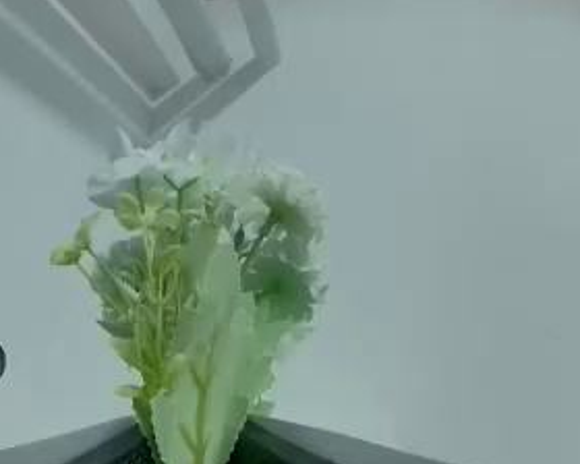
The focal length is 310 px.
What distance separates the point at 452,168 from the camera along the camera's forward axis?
0.925 m

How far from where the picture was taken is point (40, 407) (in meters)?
0.490

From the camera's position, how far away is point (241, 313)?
8.0 centimetres

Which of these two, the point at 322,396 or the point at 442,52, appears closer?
the point at 322,396

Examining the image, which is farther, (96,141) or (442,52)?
(442,52)

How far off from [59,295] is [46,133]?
16.48 inches

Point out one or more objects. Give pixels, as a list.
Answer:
- flowers (197, 266)

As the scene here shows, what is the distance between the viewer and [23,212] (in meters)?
0.530

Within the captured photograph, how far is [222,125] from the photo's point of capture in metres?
1.069

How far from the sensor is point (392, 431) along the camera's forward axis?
0.739 m

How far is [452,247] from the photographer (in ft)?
2.827

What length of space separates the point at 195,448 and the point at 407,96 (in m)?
1.142

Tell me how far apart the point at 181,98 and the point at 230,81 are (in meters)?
0.206

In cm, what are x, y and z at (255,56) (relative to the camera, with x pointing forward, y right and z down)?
(113.7, -10.4, -67.5)

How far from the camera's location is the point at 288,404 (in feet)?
2.582

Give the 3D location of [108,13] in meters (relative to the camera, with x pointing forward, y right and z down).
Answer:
(0.806, -0.544, -0.745)

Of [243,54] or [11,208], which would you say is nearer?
[11,208]

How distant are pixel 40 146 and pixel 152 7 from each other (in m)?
0.719
